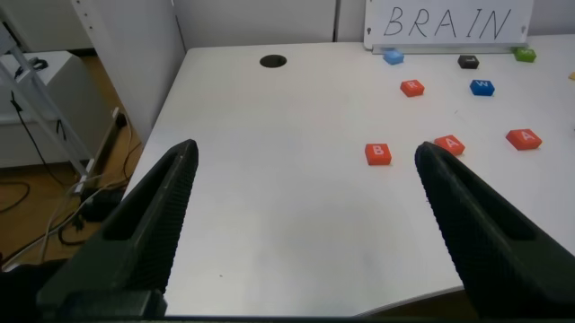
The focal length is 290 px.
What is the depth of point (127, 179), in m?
1.317
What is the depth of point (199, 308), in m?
0.282
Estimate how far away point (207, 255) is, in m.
0.321
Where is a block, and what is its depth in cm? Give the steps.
Pixel: (524, 139)
Endpoints: (514, 130), (532, 148)
Size in pixels = sqrt((532 - 514)^2 + (148 - 130)^2) = 25 px
Real size ≈ 3.5 cm
Distance from the camera = focal length * real size / size in pixels = 290 * 3.5 / 25 = 40.6 cm
